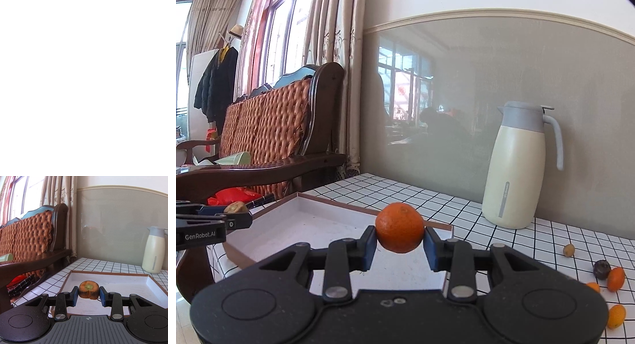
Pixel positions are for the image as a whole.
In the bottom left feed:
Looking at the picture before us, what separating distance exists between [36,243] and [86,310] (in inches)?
22.73

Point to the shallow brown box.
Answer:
(162, 295)

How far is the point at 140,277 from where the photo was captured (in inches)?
13.90

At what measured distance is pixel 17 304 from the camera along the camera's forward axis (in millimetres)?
230

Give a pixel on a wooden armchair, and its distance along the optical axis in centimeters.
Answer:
(28, 248), 65.1 centimeters

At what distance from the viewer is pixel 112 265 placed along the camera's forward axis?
58.1cm

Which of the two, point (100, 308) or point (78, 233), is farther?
point (78, 233)

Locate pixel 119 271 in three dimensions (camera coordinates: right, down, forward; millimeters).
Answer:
(192, 62, 500)

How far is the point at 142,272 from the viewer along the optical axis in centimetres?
48.4

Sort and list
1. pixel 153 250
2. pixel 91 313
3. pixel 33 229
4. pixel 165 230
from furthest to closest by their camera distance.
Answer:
pixel 33 229, pixel 165 230, pixel 153 250, pixel 91 313

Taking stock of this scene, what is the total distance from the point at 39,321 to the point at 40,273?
24.00 inches

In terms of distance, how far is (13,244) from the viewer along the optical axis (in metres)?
0.77

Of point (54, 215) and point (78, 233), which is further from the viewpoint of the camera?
point (78, 233)

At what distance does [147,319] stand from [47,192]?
934 mm

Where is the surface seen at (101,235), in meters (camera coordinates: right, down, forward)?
(0.125, -0.175, 0.679)

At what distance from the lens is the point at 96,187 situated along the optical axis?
58.8cm

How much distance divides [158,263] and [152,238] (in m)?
0.15

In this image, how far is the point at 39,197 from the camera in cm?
71.0

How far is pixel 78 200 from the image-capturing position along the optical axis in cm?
66.9
